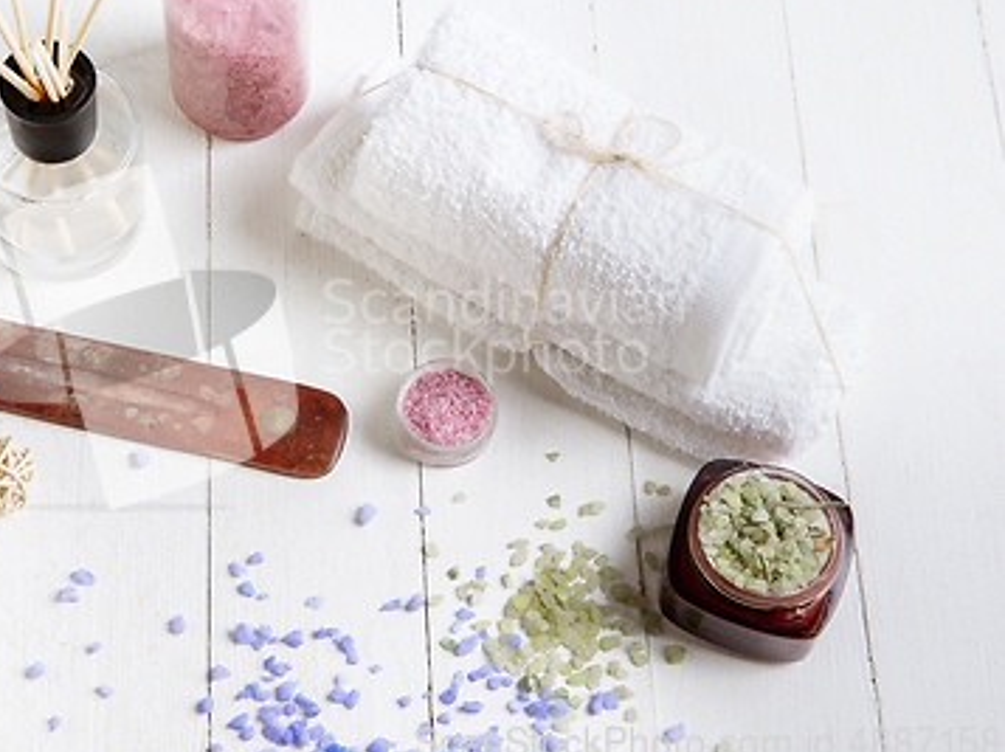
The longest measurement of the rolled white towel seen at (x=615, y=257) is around 0.284 metres.
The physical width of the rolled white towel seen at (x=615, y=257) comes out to 0.131 metres.
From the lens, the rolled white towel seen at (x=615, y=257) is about 1.008 metres away.
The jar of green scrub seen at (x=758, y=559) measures 0.084 metres across.
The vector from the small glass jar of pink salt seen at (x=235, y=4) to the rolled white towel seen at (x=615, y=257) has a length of 0.229 metres.
